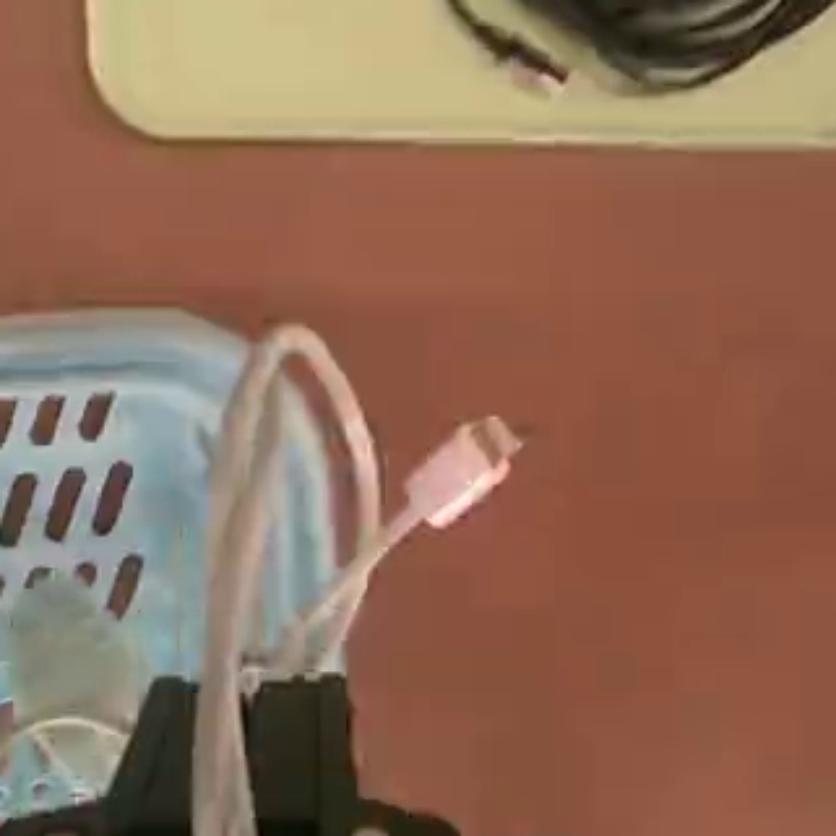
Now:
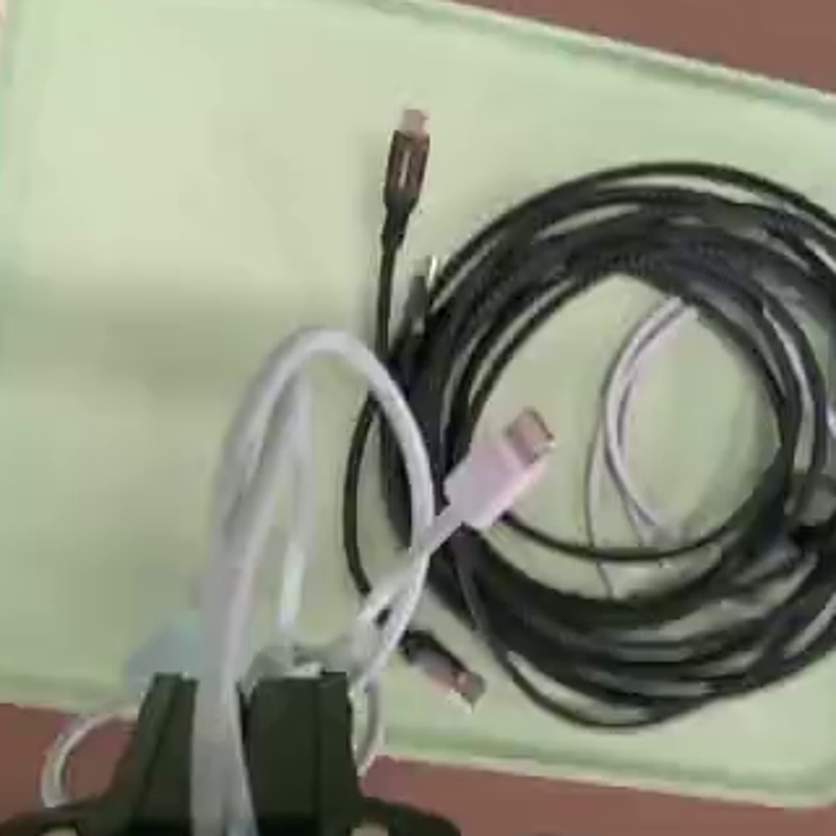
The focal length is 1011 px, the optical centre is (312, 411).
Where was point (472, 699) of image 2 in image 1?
[556, 81]
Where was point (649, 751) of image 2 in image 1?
[699, 113]
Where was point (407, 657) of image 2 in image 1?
[499, 52]
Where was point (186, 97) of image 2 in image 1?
out of view
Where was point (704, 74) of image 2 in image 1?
out of view
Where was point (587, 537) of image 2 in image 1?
out of view
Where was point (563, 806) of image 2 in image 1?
[640, 176]
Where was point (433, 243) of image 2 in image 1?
out of view
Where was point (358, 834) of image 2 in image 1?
on the gripper
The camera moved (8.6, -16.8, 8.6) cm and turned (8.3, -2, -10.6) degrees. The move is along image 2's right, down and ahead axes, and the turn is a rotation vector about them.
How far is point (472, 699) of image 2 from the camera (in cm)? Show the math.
In image 1: (556, 81)
Lens distortion: small
Without the rotation = (556, 81) rotated by (-8.3, 2, 10.6) degrees = (627, 285)
Disparity in y = 285 - 699 = -414 px
Pixels from centre = 285 - 411 = -126 px
Depth = (focal length * move down - pixels from centre * move ahead) / disparity = (1011 * (-16.8) - (-126) * 8.6) / (-414) = (-16984.8 - (-1083.6)) / (-414) = -15901.2 / (-414) = 38.4 cm
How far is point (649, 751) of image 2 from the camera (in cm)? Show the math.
In image 1: (699, 113)
Lens distortion: small
Without the rotation = (699, 113) rotated by (-8.3, 2, 10.6) degrees = (764, 340)
Disparity in y = 340 - 751 = -411 px
Pixels from centre = 340 - 411 = -71 px
Depth = (focal length * move down - pixels from centre * move ahead) / disparity = (1011 * (-16.8) - (-71) * 8.6) / (-411) = (-16984.8 - (-610.6)) / (-411) = -16374.2 / (-411) = 39.8 cm
